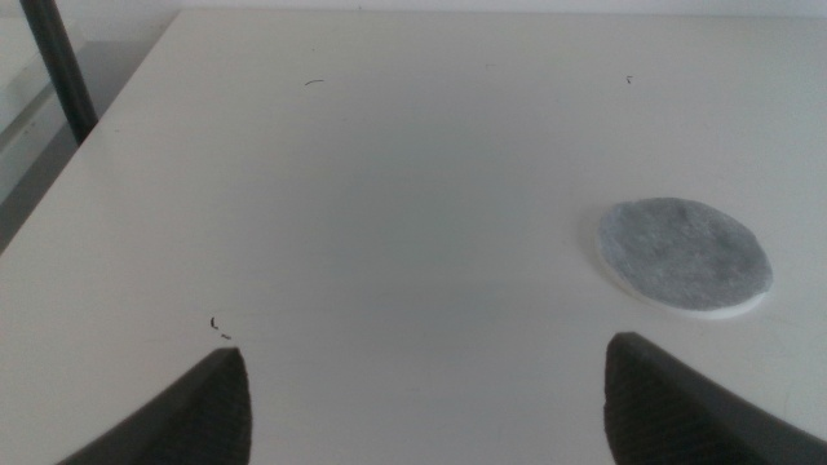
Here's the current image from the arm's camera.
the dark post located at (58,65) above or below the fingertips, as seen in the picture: above
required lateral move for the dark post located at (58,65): left
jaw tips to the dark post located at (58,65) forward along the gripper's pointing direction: 29.5 cm
